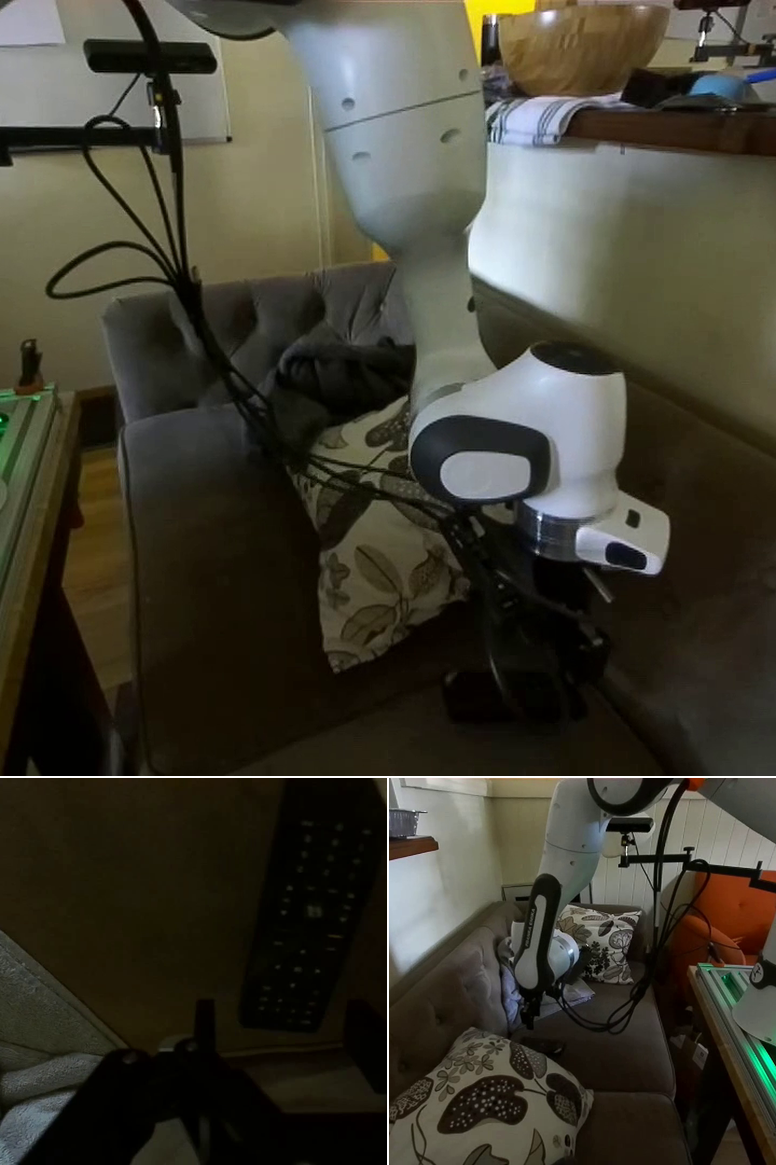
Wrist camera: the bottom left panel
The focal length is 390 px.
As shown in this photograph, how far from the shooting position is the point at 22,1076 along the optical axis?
324mm

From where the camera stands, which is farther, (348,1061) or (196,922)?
(348,1061)

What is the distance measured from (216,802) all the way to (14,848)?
0.13 meters

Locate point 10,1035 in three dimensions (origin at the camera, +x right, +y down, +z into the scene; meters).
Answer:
(-0.142, 0.050, 0.314)

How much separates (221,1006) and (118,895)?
0.12 metres

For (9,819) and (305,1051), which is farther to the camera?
(305,1051)

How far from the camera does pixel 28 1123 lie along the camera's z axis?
12.56 inches

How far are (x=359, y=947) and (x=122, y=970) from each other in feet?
0.57

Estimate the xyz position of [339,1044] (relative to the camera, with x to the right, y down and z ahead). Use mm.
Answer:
(124, 62, 328)

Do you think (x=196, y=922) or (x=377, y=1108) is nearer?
(x=196, y=922)

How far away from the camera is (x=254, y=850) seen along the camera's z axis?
247 millimetres

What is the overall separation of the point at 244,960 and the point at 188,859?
0.08m

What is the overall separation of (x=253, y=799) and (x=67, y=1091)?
0.874 ft

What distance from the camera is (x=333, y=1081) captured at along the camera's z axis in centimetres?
32.2

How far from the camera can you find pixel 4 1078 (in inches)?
12.79

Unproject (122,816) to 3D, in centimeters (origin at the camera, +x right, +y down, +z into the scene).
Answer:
(-4.2, -9.2, 23.6)

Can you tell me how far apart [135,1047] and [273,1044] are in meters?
0.12

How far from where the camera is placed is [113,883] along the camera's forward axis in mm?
255

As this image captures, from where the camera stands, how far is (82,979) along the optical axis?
29.0 cm

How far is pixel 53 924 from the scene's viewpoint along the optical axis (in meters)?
0.27

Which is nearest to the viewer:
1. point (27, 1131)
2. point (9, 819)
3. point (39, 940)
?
point (9, 819)

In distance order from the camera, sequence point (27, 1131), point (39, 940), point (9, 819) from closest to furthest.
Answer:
1. point (9, 819)
2. point (39, 940)
3. point (27, 1131)

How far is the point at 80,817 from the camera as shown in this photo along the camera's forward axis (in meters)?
0.24
